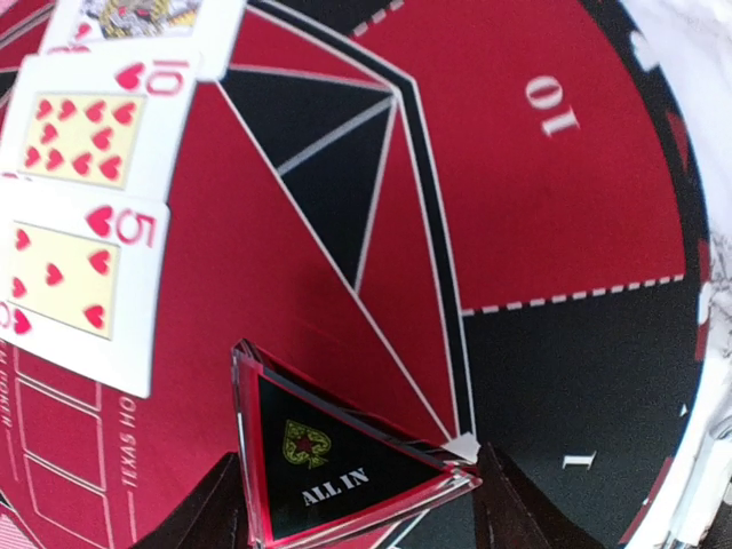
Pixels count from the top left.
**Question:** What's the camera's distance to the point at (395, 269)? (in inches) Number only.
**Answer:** 4.3

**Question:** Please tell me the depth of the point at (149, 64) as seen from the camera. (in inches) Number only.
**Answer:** 4.1

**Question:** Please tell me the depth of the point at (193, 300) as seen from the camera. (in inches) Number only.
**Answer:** 4.3

